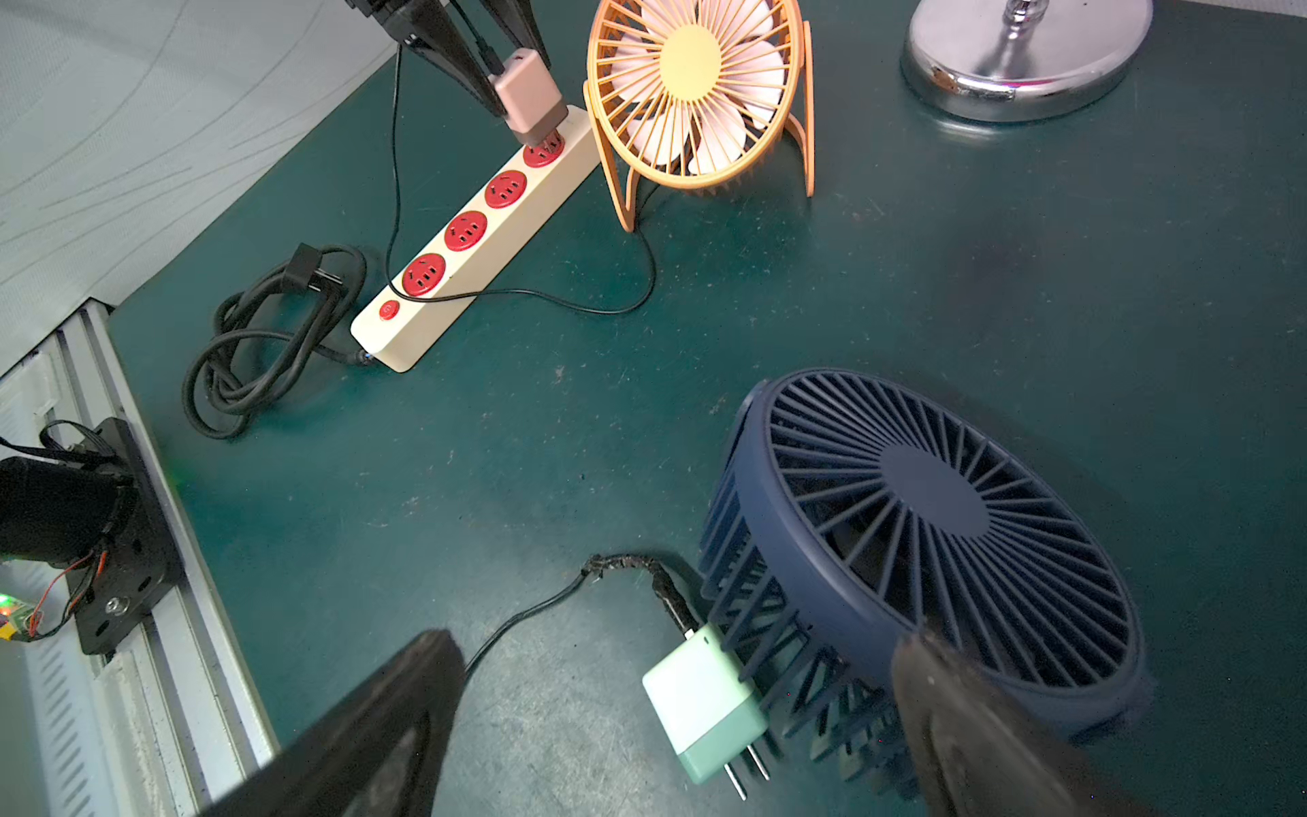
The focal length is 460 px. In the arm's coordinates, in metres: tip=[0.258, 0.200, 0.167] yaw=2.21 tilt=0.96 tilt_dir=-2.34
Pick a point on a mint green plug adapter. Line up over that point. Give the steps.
Mint green plug adapter: at (705, 705)
Where the gripper would land: (730, 660)
Offset right in the picture ≈ -0.012 m
Offset up in the picture ≈ -0.016 m
Picture right, in the arm's axes = (cos(yaw), sin(yaw)) = (cos(2.21), sin(2.21)) = (-0.597, 0.803)
Picture up, in the arm's axes = (-sin(yaw), cos(yaw)) = (-0.803, -0.597)
Move = offset right × picture right + offset up × picture up = -0.012 × (-0.597, 0.803) + (-0.016) × (-0.803, -0.597) = (0.020, 0.000) m
New position = tip + move = (0.258, 0.200) + (0.020, 0.000) = (0.278, 0.200) m
Length of the move = √(0.020² + 0.000²) = 0.02000 m
Lined up already (within 0.02 m)? 0.02000 ≥ 0.02, so no
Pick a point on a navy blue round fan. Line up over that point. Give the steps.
Navy blue round fan: at (896, 532)
Where the gripper would land: (730, 660)
Offset right in the picture ≈ 0.060 m
Offset up in the picture ≈ 0.034 m
Picture right, in the arm's axes = (cos(yaw), sin(yaw)) = (cos(2.21), sin(2.21)) = (-0.597, 0.803)
Picture up, in the arm's axes = (-sin(yaw), cos(yaw)) = (-0.803, -0.597)
Move = offset right × picture right + offset up × picture up = 0.060 × (-0.597, 0.803) + 0.034 × (-0.803, -0.597) = (-0.063, 0.028) m
New position = tip + move = (0.258, 0.200) + (-0.063, 0.028) = (0.195, 0.228) m
Length of the move = √((-0.063)² + 0.028²) = 0.069 m
Lined up already (within 0.02 m)? 0.069 ≥ 0.02, so no
